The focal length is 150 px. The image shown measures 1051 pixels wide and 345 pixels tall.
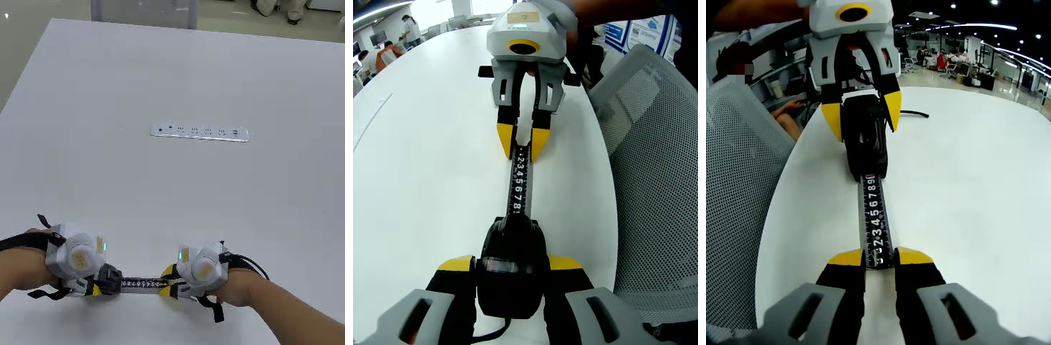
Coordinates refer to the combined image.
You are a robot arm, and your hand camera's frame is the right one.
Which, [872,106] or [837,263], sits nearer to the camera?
[837,263]

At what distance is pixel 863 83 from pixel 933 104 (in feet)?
2.21

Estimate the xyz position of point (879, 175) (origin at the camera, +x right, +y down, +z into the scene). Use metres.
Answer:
(0.001, 0.004, 0.168)

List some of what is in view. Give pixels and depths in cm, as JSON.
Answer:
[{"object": "case", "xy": [863, 136], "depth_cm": 14.5}]

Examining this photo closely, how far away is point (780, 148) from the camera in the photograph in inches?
9.41

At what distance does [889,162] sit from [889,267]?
0.13 metres

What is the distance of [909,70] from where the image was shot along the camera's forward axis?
3980 millimetres

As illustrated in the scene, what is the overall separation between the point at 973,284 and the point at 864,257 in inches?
4.09

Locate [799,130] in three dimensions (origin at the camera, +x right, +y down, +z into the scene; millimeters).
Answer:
(-557, -301, 945)

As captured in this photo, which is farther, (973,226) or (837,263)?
(973,226)

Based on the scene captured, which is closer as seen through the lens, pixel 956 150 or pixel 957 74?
pixel 956 150

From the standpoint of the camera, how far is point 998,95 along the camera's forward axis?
2.83 meters

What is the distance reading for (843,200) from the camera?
6.54 inches

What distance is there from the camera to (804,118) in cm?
105.0

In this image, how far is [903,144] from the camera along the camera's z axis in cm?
22.8

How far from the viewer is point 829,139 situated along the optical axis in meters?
0.26

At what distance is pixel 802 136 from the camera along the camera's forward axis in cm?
27.8

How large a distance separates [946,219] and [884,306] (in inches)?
4.08
